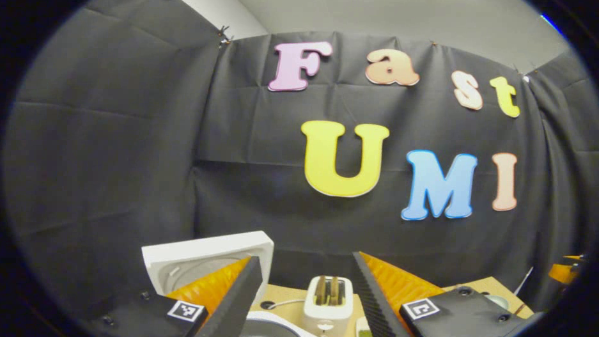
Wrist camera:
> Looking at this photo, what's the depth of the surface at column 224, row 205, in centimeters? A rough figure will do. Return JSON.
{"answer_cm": 91}
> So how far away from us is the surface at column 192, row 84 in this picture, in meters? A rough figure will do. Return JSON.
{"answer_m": 0.85}
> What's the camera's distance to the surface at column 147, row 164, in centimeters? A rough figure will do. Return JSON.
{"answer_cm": 67}
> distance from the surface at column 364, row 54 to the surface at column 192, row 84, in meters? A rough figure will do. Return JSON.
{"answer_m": 0.88}
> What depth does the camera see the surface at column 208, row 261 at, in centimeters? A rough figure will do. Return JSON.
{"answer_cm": 30}
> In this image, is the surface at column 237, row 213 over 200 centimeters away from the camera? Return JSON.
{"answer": false}
